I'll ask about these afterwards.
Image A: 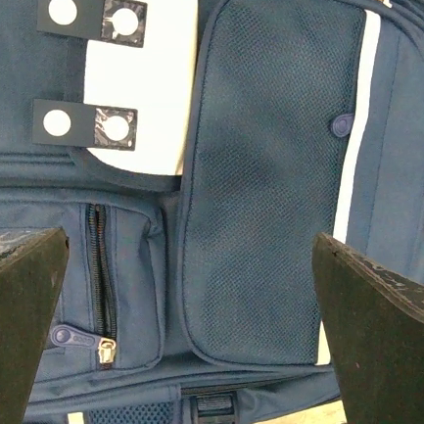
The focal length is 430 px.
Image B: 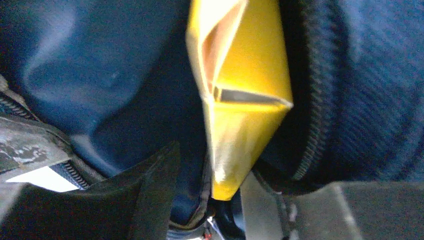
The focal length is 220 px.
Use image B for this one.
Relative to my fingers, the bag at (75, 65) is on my left.
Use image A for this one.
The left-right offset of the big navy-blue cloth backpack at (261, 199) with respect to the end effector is 3.9 cm to the right.
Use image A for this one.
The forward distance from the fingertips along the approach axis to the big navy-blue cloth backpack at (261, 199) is 8.4 cm.
